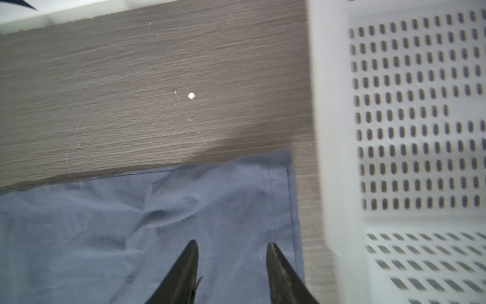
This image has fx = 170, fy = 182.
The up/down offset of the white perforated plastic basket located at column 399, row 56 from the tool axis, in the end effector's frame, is 9.1 centimeters up.
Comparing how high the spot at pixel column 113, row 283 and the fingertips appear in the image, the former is lower.
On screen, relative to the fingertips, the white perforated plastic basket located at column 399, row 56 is higher.
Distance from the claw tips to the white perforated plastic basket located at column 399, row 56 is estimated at 22.0 centimeters.
